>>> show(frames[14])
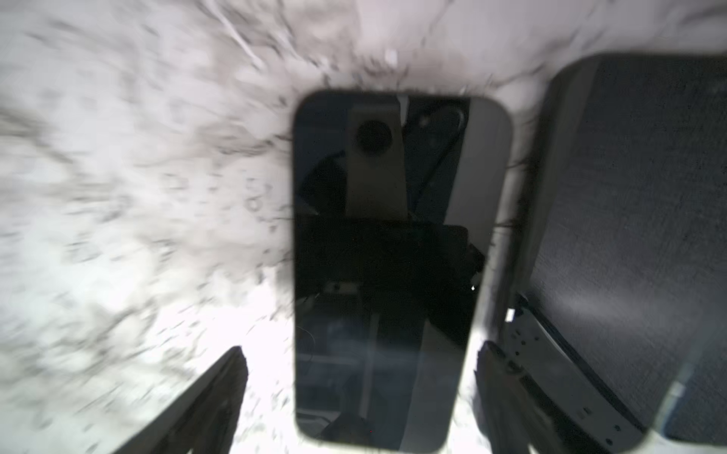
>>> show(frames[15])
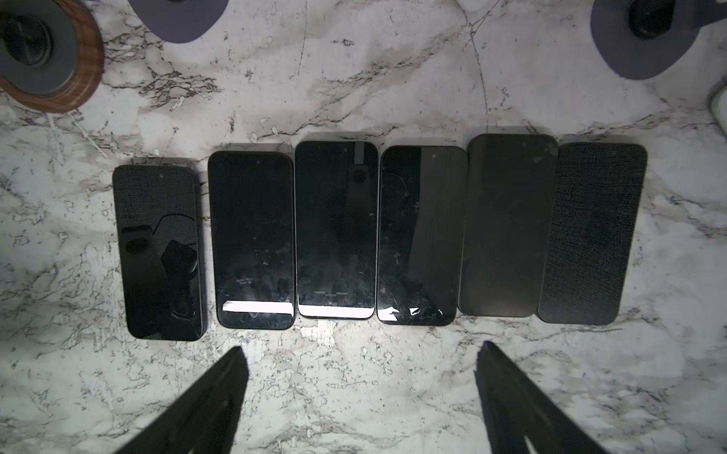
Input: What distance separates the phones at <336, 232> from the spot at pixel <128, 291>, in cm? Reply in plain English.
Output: Around 19.4 cm, point to point.
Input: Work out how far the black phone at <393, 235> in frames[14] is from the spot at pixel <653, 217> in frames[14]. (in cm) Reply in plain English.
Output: That's roughly 8.5 cm.
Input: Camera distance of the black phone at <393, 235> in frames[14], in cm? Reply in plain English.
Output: 9.6 cm, roughly.
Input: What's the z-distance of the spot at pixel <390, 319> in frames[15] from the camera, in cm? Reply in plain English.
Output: It's 22.6 cm away.
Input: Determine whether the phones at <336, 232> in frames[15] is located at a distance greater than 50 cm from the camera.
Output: No.
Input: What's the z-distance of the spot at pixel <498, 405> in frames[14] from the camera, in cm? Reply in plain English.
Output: 8.2 cm from the camera.
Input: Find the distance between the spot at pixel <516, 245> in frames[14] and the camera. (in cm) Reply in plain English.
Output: 9.7 cm.
